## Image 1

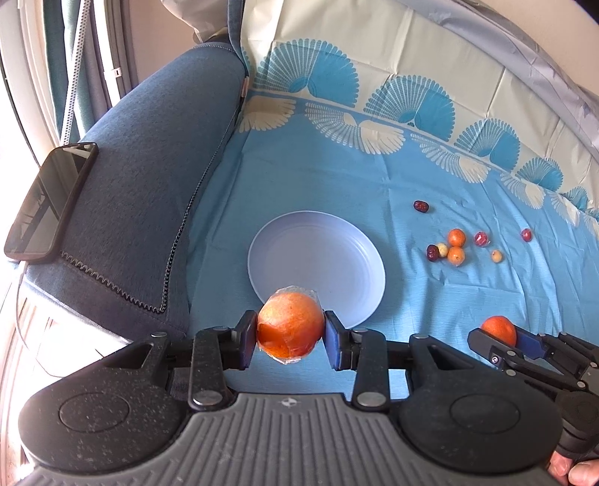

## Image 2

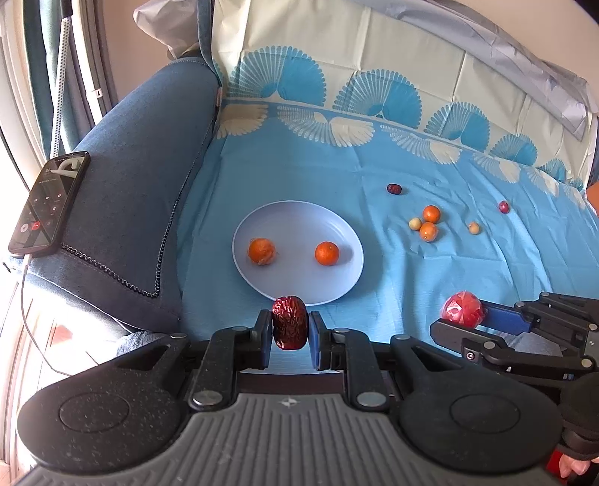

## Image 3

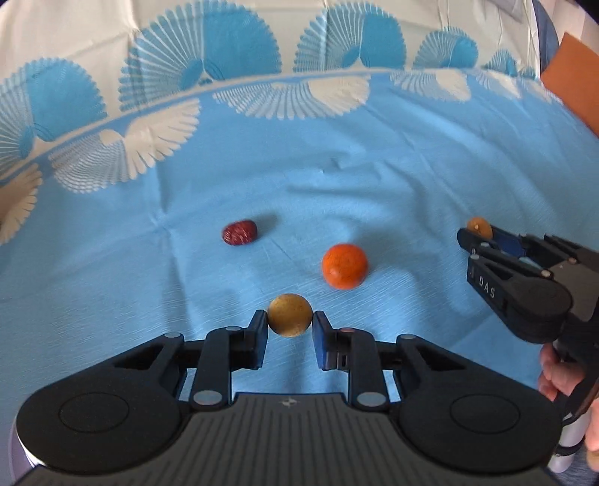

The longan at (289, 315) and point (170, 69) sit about 0.410 m from each other.
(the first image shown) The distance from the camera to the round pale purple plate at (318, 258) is 0.409 m.
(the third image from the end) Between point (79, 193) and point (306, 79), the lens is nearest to point (79, 193).
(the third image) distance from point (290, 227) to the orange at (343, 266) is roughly 0.073 m
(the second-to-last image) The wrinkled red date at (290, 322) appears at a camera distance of 0.135 m.
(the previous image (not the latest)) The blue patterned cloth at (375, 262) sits 0.441 m from the camera.
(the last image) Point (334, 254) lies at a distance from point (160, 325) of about 0.153 m.
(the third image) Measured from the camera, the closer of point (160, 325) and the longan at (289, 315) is the longan at (289, 315).
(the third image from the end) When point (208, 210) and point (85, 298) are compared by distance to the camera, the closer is point (85, 298).
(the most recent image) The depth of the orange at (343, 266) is 0.207 m.
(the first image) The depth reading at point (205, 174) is 0.435 m.
